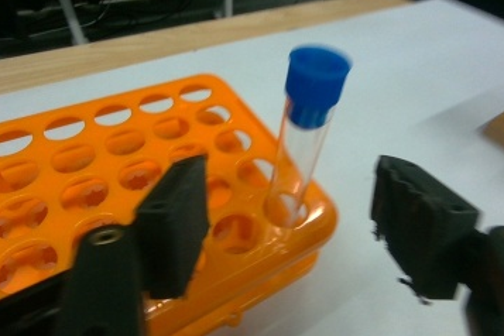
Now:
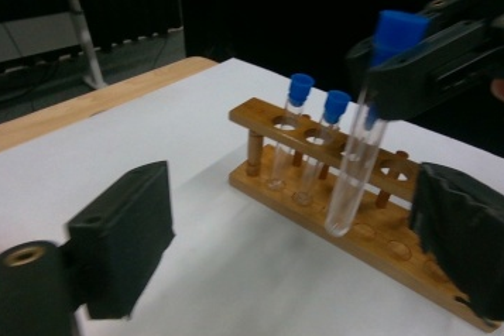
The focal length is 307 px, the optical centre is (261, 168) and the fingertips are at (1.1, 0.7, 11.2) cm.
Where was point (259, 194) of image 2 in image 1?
out of view
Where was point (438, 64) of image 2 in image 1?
out of view
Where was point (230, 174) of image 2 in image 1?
[489, 123]
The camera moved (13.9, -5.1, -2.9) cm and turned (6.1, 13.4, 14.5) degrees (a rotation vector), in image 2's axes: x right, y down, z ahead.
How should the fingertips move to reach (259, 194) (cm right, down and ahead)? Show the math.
Same point in image 1: out of view, so can't triangulate
Depth by eye ≈ 29.0 cm
Right of the camera = (x − centre x) × depth ÷ focal length = (259 − 261) × 29.0 ÷ 307 = -0.2 cm
Down from the camera = (y − centre y) × depth ÷ focal length = (194 − 168) × 29.0 ÷ 307 = 2.5 cm
From the fingertips = (right, down, depth) − fingertips = (-0.2, 2.5, 29.0) − (1.1, 0.7, 11.2) = (-1.3, 1.8, 17.8) cm
Between the fingers? no
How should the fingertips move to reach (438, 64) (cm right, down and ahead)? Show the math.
Same point in image 1: out of view, so can't triangulate
Depth by eye ≈ 10.7 cm
Right of the camera = (x − centre x) × depth ÷ focal length = (438 − 261) × 10.7 ÷ 307 = 6.2 cm
Down from the camera = (y − centre y) × depth ÷ focal length = (64 − 168) × 10.7 ÷ 307 = -3.6 cm
From the fingertips = (right, down, depth) − fingertips = (6.2, -3.6, 10.7) − (1.1, 0.7, 11.2) = (5.1, -4.3, -0.5) cm
Between the fingers? no
